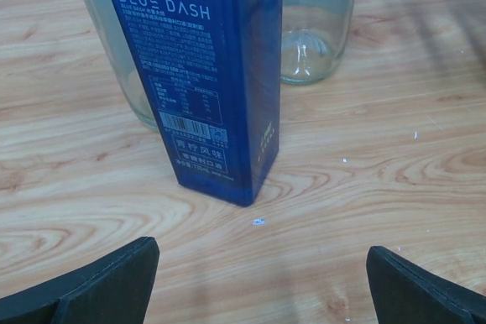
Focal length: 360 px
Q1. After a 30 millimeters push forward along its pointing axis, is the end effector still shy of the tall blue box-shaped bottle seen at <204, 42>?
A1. yes

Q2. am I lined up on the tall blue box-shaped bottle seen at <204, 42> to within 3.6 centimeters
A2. no

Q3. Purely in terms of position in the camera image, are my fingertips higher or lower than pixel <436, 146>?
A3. lower

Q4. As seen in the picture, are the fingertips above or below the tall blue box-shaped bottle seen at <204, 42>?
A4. below

